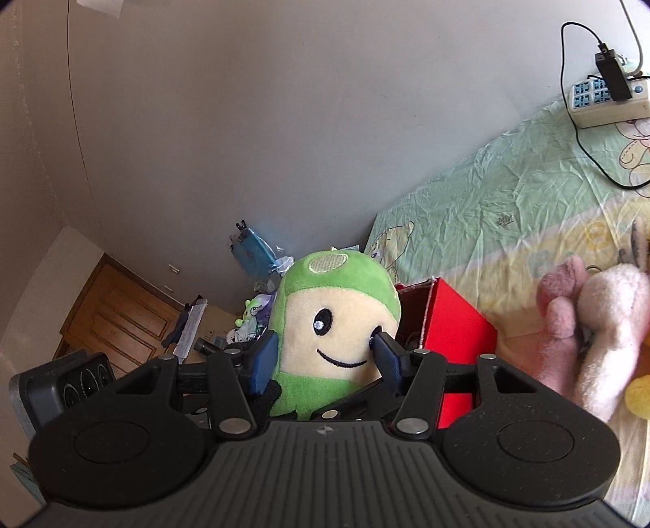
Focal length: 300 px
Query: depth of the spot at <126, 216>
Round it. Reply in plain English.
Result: The distance between the lens and the spot at <126, 216> is 144 cm.
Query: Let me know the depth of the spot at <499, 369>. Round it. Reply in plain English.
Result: From the lens, the spot at <499, 369> is about 8 cm away.
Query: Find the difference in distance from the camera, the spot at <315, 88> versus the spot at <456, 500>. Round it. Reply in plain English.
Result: Along the viewing axis, the spot at <315, 88> lies beyond the spot at <456, 500> by 54 cm.
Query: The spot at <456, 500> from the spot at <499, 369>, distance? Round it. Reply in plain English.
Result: The spot at <499, 369> lies at a distance from the spot at <456, 500> of about 5 cm.
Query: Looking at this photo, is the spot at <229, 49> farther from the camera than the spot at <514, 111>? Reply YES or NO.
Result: YES
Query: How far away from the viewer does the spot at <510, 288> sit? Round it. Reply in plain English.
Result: From where the picture was taken, the spot at <510, 288> is about 33 cm away.
